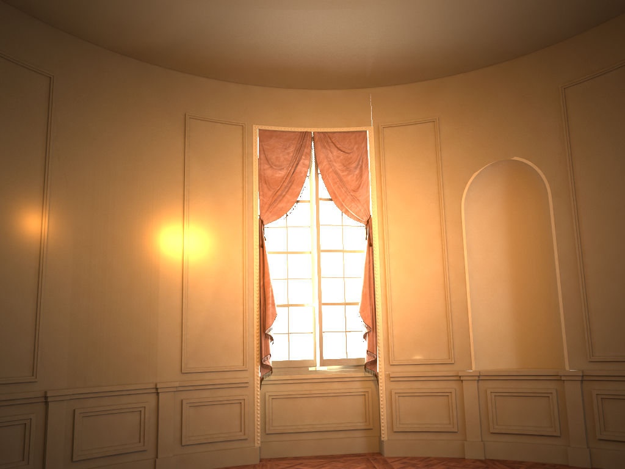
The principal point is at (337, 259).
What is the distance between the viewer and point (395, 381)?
5965mm

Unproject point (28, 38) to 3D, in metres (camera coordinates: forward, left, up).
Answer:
(4.92, 2.81, 2.01)

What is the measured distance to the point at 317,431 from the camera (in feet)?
20.0

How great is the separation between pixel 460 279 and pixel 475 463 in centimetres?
190

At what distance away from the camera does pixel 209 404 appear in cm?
562

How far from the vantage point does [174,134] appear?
5889mm

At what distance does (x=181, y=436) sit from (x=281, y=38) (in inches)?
162

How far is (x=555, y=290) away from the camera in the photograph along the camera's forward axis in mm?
5688

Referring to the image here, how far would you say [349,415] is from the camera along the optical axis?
6150mm

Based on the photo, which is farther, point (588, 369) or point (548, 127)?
point (548, 127)

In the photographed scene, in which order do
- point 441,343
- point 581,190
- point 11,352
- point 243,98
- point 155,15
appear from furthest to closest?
1. point 243,98
2. point 441,343
3. point 581,190
4. point 155,15
5. point 11,352

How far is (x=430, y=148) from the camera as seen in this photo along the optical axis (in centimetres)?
628

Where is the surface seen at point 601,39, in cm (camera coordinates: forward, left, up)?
(536, -262, 218)

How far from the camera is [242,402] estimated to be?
5740mm

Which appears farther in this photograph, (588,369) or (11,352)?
(588,369)

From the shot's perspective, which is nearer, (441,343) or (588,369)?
(588,369)

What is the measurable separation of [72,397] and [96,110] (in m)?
2.76

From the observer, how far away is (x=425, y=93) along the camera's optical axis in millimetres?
6395

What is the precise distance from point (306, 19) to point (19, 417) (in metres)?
4.33

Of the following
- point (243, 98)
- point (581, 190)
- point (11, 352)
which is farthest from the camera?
point (243, 98)

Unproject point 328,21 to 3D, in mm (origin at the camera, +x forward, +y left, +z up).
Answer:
(5200, 85, 2284)

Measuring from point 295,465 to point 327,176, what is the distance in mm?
3209

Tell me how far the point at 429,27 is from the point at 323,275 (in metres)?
2.86
